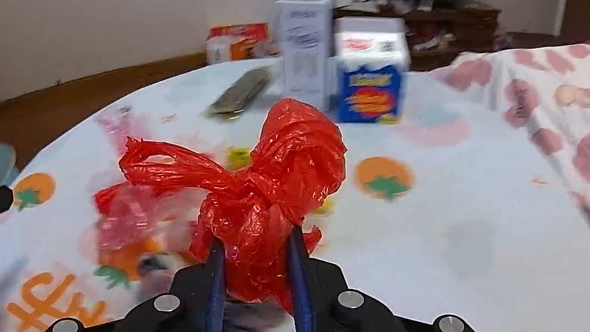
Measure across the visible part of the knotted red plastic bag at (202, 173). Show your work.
True size ~ 7.3 cm
Endpoints: (126, 143), (306, 215)
Apparent size = sqrt((306 - 126)**2 + (215 - 143)**2) = 194 px
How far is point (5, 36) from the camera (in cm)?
168.1
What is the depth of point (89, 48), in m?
1.908
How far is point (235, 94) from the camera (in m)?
0.406
